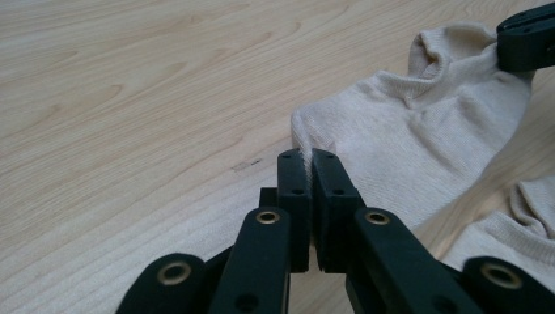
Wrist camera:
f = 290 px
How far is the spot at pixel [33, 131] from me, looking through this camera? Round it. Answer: Approximately 18 cm.
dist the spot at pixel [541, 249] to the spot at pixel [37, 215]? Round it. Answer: Approximately 25 cm.
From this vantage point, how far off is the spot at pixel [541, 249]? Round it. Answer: Approximately 13 cm.
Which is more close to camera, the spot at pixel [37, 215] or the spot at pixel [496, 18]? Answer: The spot at pixel [37, 215].
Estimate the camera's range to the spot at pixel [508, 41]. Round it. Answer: Approximately 14 cm.
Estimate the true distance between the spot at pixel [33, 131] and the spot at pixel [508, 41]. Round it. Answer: Approximately 28 cm.
